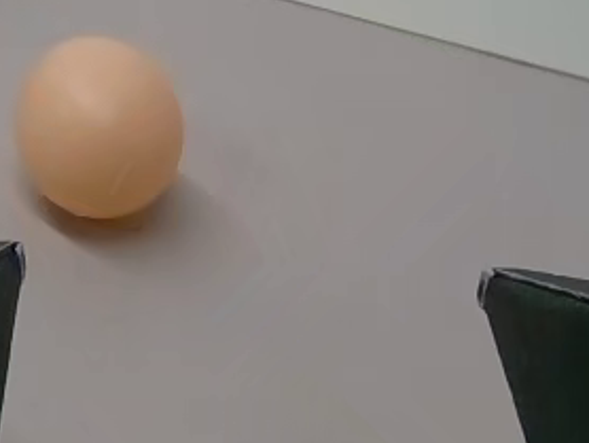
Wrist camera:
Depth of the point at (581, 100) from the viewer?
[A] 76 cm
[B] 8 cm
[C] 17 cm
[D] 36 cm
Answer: [D]
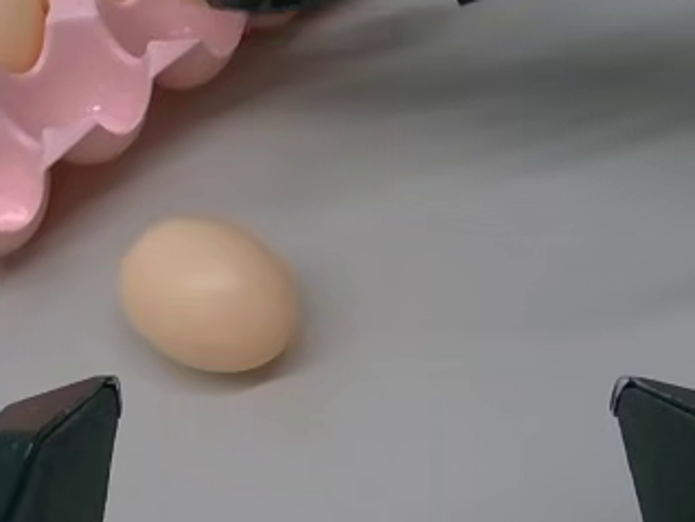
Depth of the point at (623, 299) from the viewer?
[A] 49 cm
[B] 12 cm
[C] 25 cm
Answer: [C]
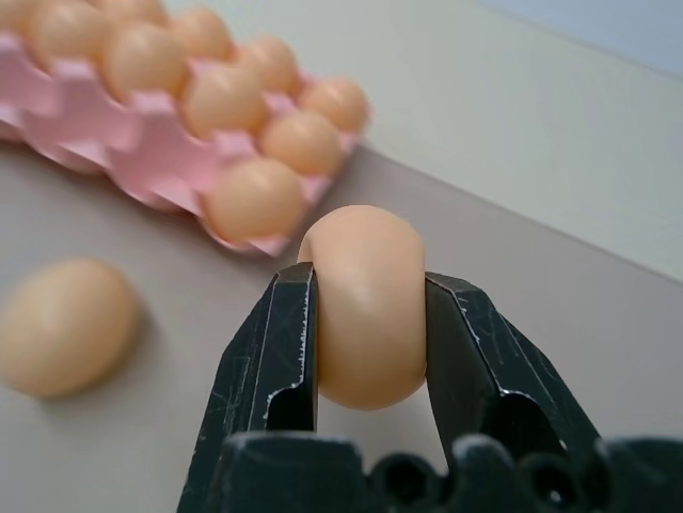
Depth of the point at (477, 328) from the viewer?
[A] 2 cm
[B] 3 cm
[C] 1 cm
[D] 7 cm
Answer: [D]
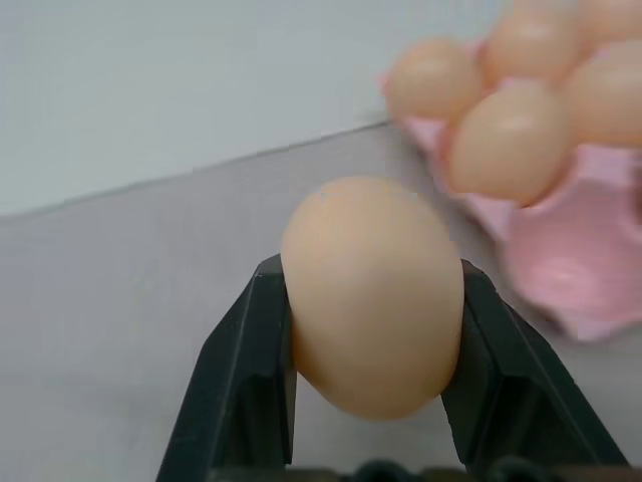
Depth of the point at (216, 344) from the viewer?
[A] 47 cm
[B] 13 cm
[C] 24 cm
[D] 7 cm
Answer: [D]
